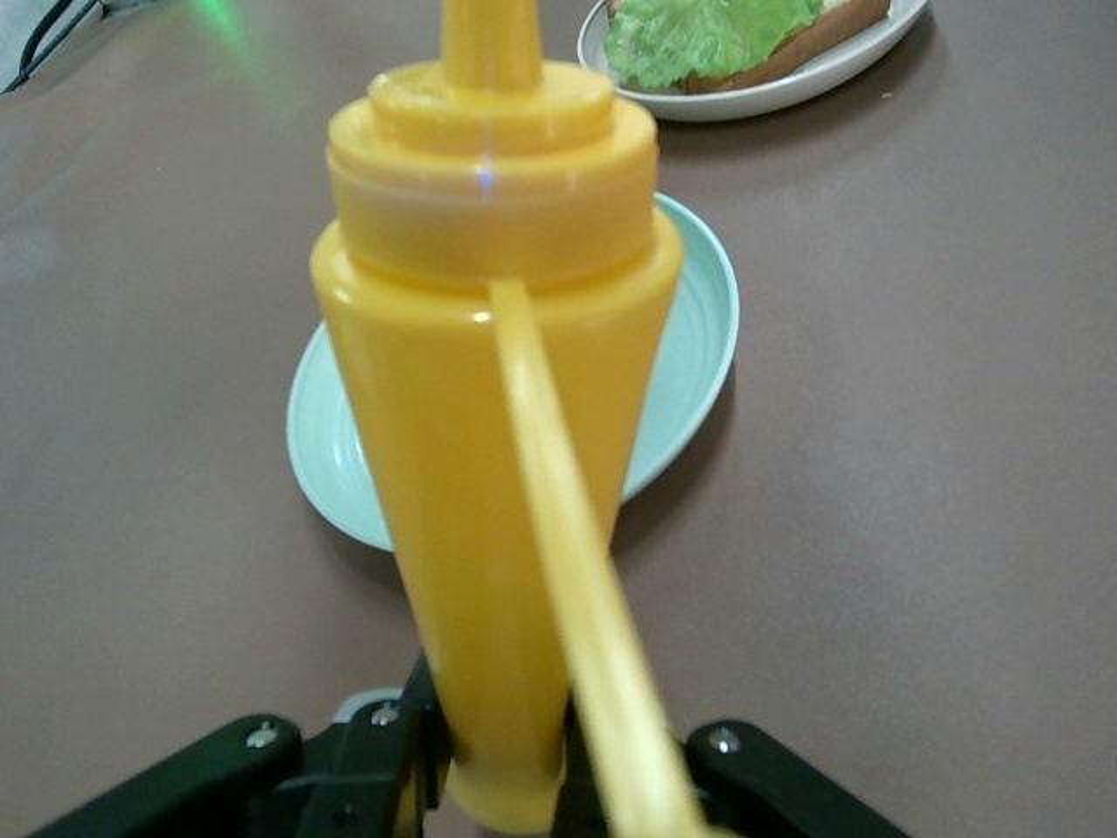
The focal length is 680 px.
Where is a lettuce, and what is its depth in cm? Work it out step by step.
Position in the image: (660, 42)
Edges: (606, 43), (779, 43)
Size in the image = 779 - 606 = 173 px
Physical size: about 9.3 cm
Distance from the camera = focal length * physical size / size in the image = 680 * 9.3 / 173 = 36.6 cm
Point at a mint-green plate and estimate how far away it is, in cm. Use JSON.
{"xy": [700, 336], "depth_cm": 26.9}
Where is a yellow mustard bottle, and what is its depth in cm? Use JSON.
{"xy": [491, 164], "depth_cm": 6.7}
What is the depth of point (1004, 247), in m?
0.26
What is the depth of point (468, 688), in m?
0.11
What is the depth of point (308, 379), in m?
0.31
